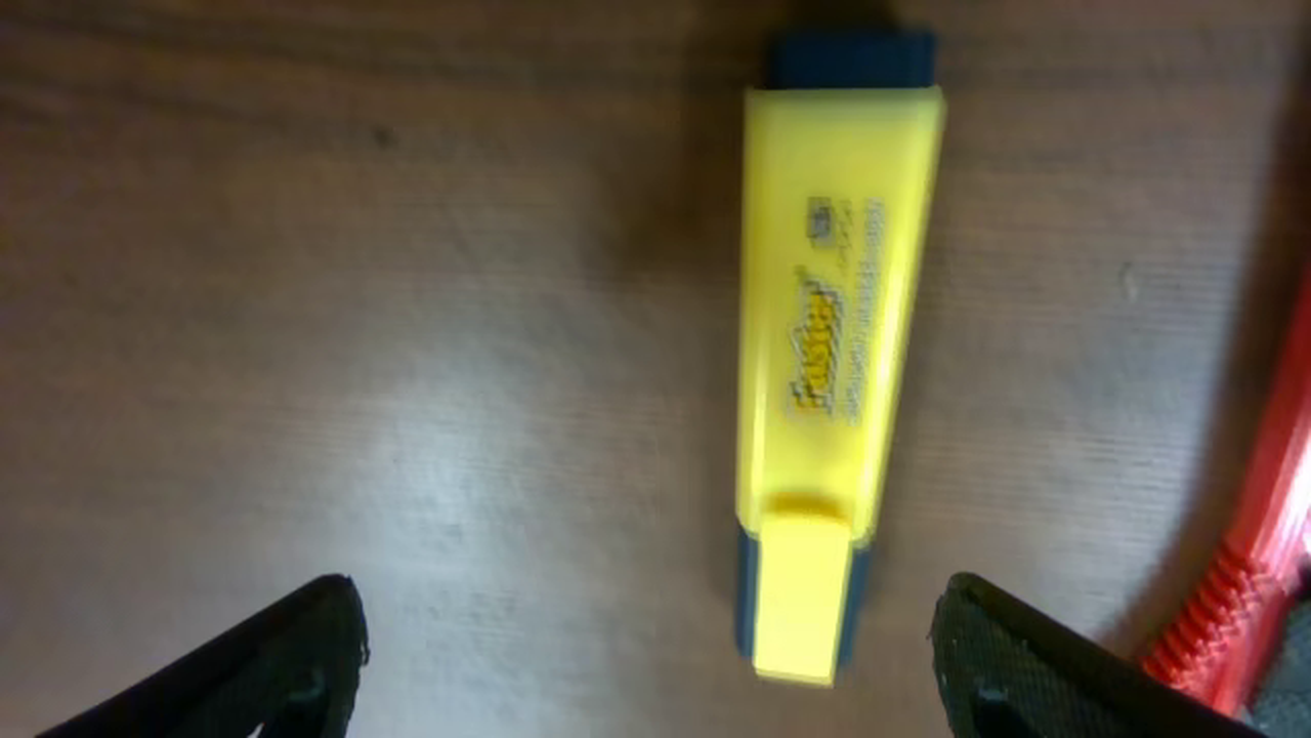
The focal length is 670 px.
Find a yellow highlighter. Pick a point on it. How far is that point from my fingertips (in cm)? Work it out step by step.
Where the fingertips would meet: at (649, 606), depth: about 9.5 cm
Yellow highlighter: at (844, 113), depth: about 8.6 cm
Ahead = object depth - fingertip depth = 8.6 - 9.5 = -0.9 cm
Right of the fingertips: about 2.5 cm
Down from the fingertips: about -6.7 cm
Distance = sqrt(ahead^2 + right^2 + down^2) = sqrt((-0.9)^2 + 2.5^2 + (-6.7)^2) = 7.2 cm
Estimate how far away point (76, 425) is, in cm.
16.0
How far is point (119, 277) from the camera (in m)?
0.137
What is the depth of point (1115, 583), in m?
0.127
